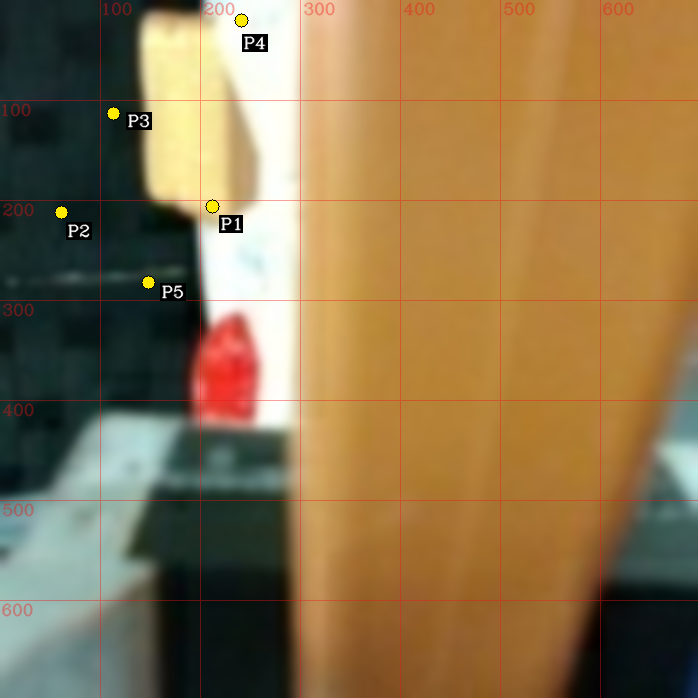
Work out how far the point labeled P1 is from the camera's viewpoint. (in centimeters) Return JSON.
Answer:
{"estimate_cm": 37.0}
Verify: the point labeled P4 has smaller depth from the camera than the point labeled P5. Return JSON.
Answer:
{"estimate": true}
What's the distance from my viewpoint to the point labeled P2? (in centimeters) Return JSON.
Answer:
{"estimate_cm": 70.1}
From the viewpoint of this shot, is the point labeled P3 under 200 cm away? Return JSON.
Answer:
{"estimate": true}
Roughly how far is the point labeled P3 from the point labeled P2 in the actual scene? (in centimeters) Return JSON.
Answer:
{"estimate_cm": 9.1}
